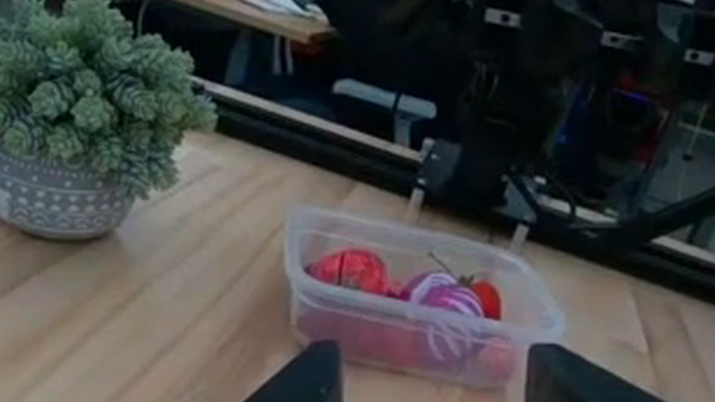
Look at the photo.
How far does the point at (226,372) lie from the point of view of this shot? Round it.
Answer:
around 40 cm
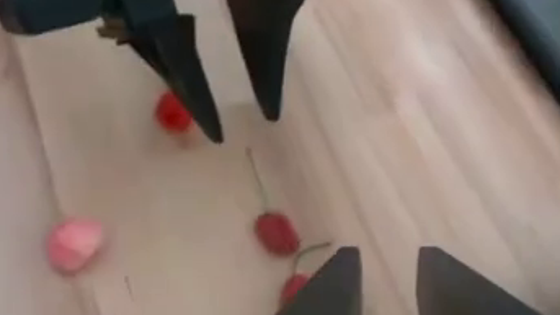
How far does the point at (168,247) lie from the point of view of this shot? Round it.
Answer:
around 30 cm
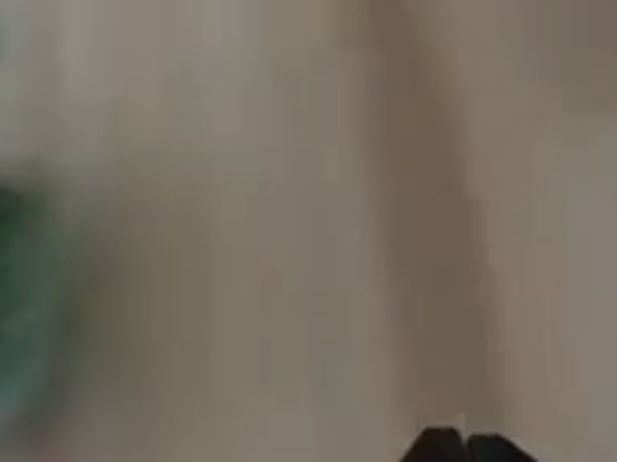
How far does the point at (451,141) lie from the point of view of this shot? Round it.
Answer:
around 29 cm
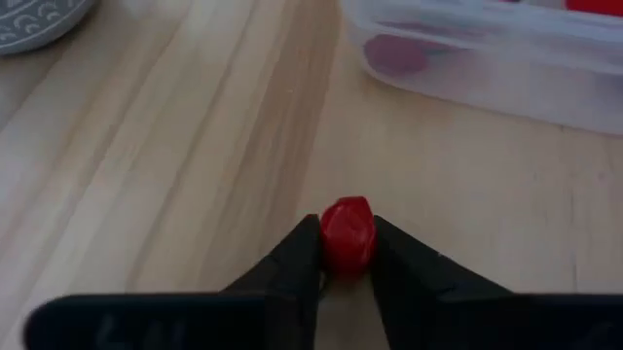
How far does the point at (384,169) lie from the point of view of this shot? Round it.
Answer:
around 12 cm
